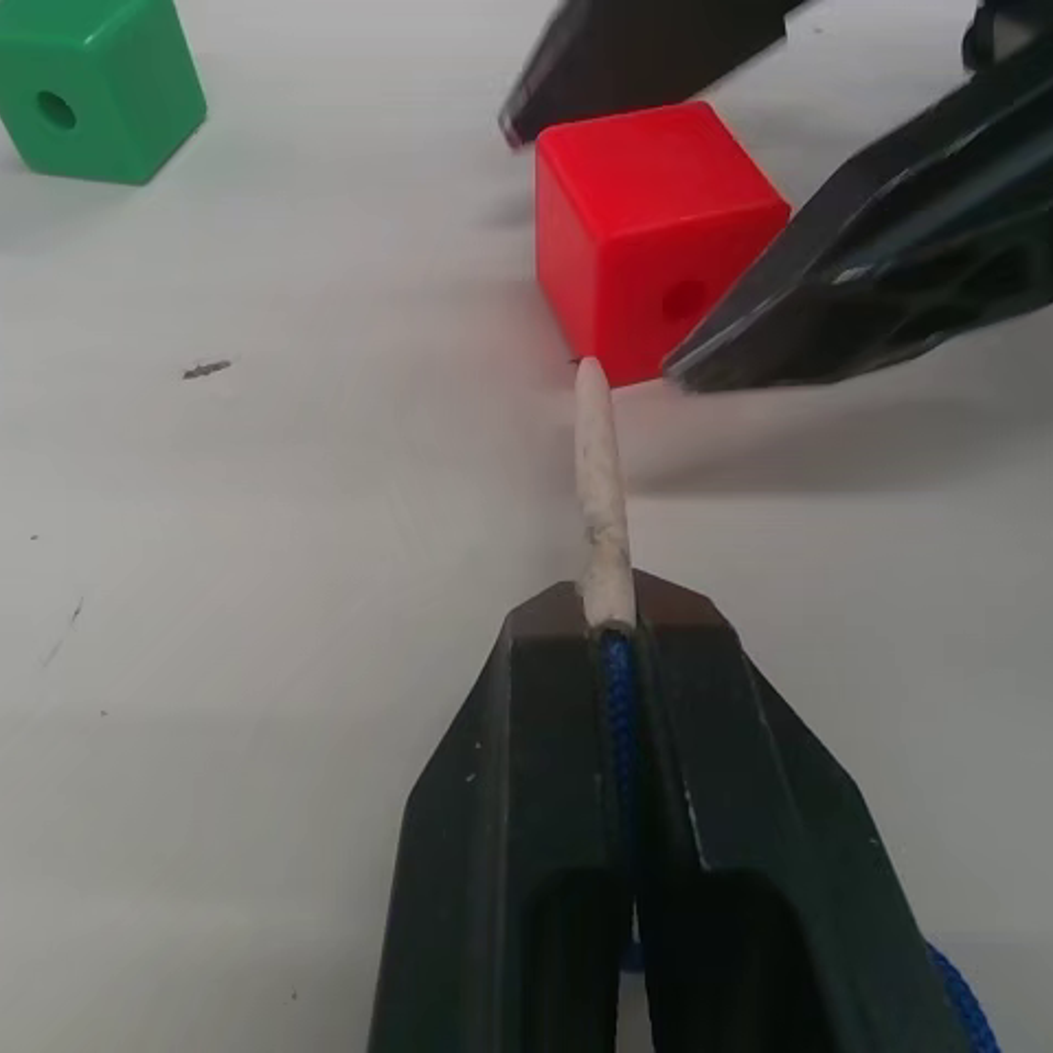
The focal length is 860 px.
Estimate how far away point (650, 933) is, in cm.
6.5
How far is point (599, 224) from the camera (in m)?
0.116
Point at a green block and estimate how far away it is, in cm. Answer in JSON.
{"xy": [91, 82], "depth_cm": 16.1}
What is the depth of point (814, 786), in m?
0.065
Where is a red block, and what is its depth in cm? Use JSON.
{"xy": [657, 209], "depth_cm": 11.8}
